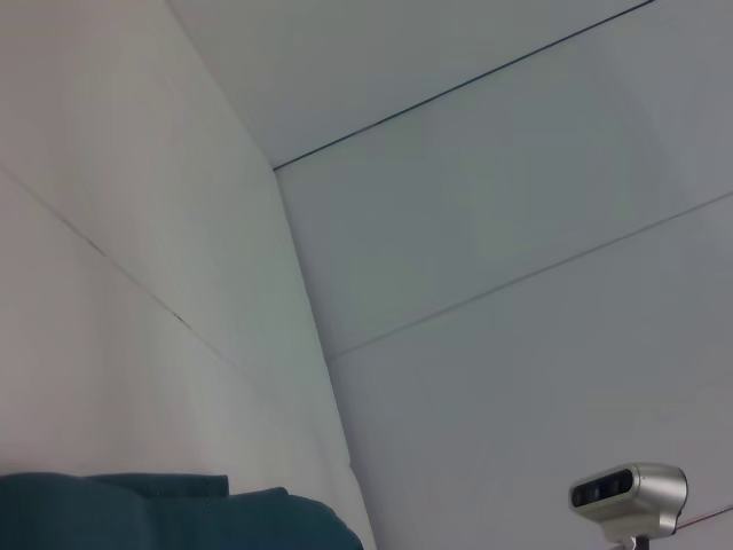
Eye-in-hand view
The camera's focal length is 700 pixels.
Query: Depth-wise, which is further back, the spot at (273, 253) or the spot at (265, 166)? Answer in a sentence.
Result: That would be the spot at (265, 166).
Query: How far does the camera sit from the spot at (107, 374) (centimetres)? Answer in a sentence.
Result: It's roughly 41.7cm from the lens.
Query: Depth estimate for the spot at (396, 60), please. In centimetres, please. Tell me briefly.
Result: 112.3cm from the camera.
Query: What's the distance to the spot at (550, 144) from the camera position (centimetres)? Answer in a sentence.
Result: That's 110.8cm.
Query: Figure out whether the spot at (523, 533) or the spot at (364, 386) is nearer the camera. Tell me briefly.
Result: Closer: the spot at (523, 533)
